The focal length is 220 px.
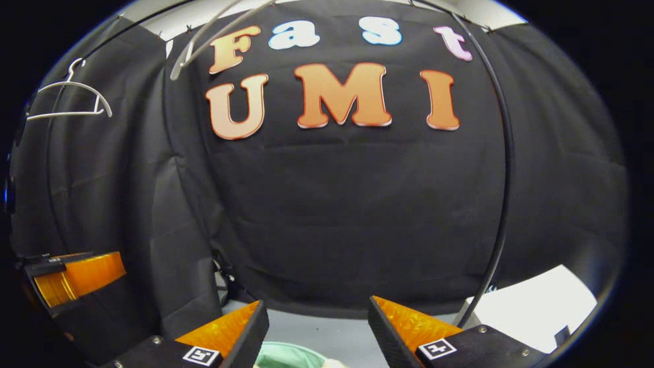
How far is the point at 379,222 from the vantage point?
36.78 inches

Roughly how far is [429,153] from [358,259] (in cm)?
66.8

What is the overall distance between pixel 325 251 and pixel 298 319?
62.3cm

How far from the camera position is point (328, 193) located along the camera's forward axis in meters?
0.931

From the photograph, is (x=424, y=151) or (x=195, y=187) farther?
(x=195, y=187)

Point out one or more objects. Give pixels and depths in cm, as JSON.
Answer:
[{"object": "grey floor", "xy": [339, 338], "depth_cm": 90.2}]

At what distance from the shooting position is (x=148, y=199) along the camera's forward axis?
73.2 cm

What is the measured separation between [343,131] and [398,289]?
99.3cm

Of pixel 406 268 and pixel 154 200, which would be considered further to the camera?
pixel 406 268

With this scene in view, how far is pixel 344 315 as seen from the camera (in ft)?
3.538

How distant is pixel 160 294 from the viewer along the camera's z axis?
64.4 cm

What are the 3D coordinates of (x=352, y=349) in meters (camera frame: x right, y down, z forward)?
(0.170, 1.024, 0.811)

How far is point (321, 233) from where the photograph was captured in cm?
98.3

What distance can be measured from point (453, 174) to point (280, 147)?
31.60 inches

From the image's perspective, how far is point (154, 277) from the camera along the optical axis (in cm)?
65.5

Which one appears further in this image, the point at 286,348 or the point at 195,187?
the point at 195,187

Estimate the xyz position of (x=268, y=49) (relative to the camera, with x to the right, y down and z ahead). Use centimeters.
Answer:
(-26.1, -76.0, 79.9)

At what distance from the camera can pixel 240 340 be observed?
7.1 centimetres
